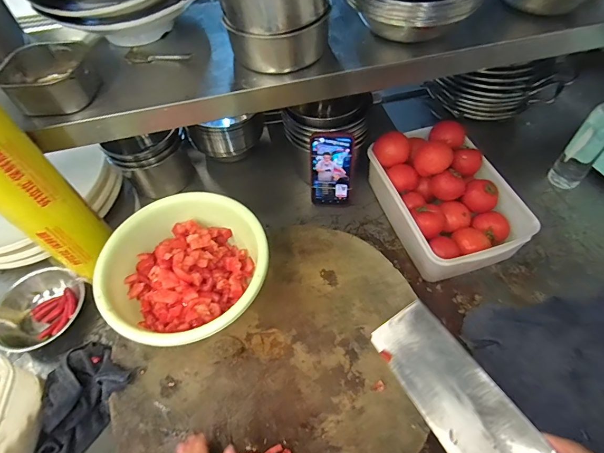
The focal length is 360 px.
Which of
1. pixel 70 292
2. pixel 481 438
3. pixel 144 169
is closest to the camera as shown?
pixel 481 438

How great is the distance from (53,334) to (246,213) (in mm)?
393

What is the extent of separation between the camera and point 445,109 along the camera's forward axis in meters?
0.769

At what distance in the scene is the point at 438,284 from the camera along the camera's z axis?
621mm

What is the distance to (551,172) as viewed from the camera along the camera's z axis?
2.383 feet

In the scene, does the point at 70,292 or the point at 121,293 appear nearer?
the point at 121,293

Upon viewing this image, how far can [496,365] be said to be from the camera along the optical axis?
0.541 metres

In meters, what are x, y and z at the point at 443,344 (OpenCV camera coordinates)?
(0.184, 0.153, 0.464)

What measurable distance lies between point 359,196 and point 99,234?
473 mm

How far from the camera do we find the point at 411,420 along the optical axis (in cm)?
43.7

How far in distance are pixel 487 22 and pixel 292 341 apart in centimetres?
59.0

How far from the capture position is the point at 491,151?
0.796 metres

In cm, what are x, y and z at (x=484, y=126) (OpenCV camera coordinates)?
(41.4, -22.6, 81.0)

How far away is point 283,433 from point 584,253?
597mm

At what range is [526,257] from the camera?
639 mm

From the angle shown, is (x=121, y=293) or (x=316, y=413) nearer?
(x=316, y=413)

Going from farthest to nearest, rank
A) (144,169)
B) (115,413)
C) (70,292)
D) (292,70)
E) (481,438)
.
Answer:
(144,169) > (70,292) > (292,70) > (115,413) > (481,438)

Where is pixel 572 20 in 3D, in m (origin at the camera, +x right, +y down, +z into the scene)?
(0.457, -0.347, 0.603)

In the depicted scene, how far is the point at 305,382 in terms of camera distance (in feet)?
1.540

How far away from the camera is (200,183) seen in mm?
793

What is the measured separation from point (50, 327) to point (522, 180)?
3.082 ft

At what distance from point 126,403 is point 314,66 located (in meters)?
0.529

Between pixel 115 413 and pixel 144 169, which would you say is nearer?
pixel 115 413
